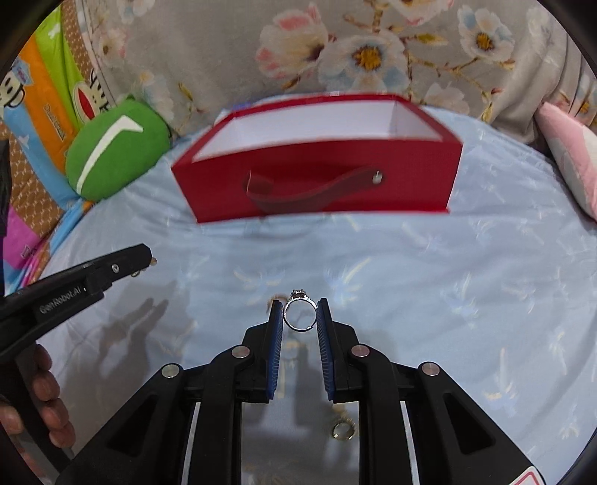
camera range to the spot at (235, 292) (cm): 20.3
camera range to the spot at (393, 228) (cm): 22.7
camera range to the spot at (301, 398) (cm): 13.2
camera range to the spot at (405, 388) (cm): 6.1
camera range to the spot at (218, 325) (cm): 18.1
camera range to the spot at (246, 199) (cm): 25.2
